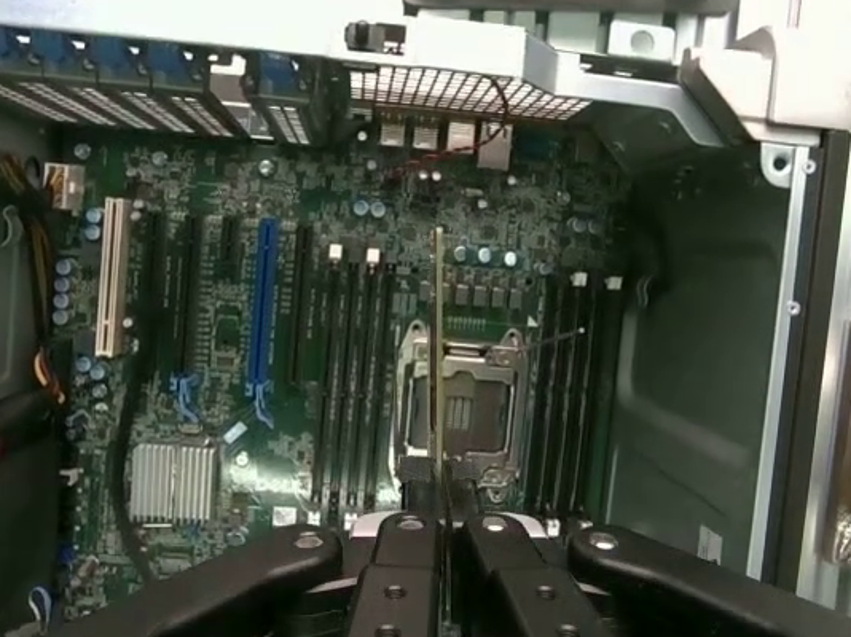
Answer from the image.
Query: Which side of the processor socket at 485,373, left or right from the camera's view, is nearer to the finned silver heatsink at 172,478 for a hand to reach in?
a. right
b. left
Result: b.
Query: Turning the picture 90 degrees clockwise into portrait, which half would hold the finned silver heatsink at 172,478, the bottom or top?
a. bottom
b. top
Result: b.
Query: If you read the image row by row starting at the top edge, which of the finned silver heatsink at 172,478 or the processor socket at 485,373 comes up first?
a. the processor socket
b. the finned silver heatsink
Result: a.
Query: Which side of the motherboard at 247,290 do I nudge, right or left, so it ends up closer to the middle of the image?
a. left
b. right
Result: a.
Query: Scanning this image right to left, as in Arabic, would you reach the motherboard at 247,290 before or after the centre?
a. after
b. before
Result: a.
